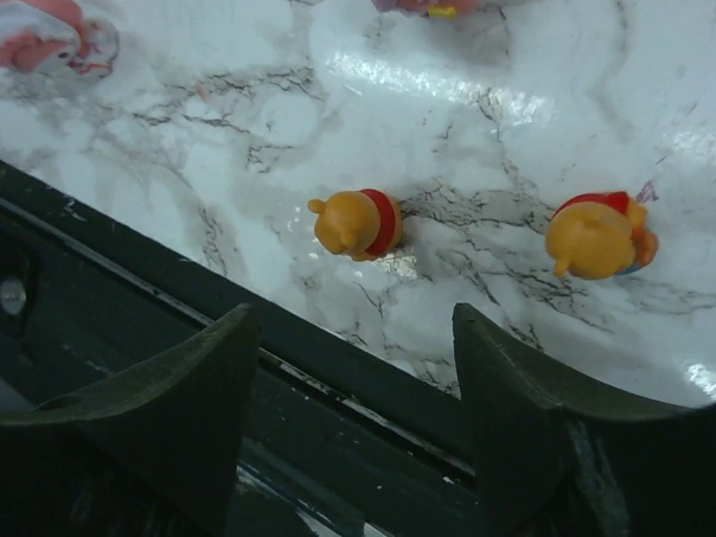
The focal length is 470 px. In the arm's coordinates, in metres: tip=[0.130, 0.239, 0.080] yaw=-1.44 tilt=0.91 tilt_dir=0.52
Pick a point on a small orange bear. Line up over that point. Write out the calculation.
Small orange bear: at (359, 223)
Spot straight below the gripper: (426, 291)
Offset right in the image ≈ -0.011 m
Offset up in the image ≈ 0.030 m
Image right, in the arm's axes = (cos(yaw), sin(yaw)) = (cos(-1.44), sin(-1.44)) = (0.130, -0.991)
Image up, in the arm's axes = (-sin(yaw), cos(yaw)) = (0.991, 0.130)
Move = offset right × image right + offset up × image up = -0.011 × (0.130, -0.991) + 0.030 × (0.991, 0.130) = (0.028, 0.015) m
Target = tip + move = (0.130, 0.239) + (0.028, 0.015) = (0.158, 0.254) m
Length of the move = √(0.028² + 0.015²) = 0.032 m
Lined up already (within 0.02 m)? 0.032 ≥ 0.02, so no
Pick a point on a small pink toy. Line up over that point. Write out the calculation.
Small pink toy: at (43, 33)
Spot straight below the gripper: (426, 291)
Offset right in the image ≈ -0.184 m
Offset up in the image ≈ 0.129 m
Image right, in the arm's axes = (cos(yaw), sin(yaw)) = (cos(-1.44), sin(-1.44)) = (0.130, -0.991)
Image up, in the arm's axes = (-sin(yaw), cos(yaw)) = (0.991, 0.130)
Move = offset right × image right + offset up × image up = -0.184 × (0.130, -0.991) + 0.129 × (0.991, 0.130) = (0.104, 0.199) m
Target = tip + move = (0.130, 0.239) + (0.104, 0.199) = (0.234, 0.438) m
Length of the move = √(0.104² + 0.199²) = 0.225 m
Lined up already (within 0.02 m)? 0.225 ≥ 0.02, so no
